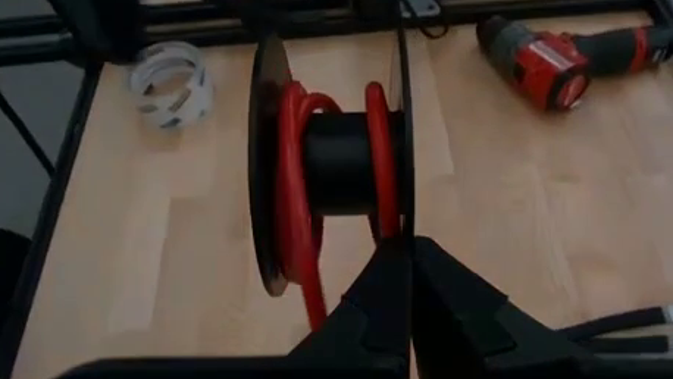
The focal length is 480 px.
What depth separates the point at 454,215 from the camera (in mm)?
475

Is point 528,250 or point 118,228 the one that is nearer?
point 528,250

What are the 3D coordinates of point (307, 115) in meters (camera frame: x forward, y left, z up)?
(0.126, 0.007, 0.020)

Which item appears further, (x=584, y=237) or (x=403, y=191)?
(x=584, y=237)

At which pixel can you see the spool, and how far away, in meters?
[331,159], 0.121 meters

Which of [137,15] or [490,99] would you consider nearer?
[137,15]

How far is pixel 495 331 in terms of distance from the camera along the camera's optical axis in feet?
0.207

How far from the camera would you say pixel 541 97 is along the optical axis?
1.650ft

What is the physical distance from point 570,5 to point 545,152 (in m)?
0.229

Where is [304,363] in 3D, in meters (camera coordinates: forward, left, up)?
(0.036, 0.002, -0.013)

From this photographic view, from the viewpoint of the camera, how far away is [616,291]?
1.381 feet

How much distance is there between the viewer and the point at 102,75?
2.036ft

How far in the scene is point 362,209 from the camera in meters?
0.125

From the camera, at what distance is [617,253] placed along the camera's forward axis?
0.439 m

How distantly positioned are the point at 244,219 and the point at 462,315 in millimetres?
441

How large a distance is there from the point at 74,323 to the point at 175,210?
13.6cm

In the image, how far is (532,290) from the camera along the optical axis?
42.9 centimetres

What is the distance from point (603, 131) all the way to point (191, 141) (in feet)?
1.513
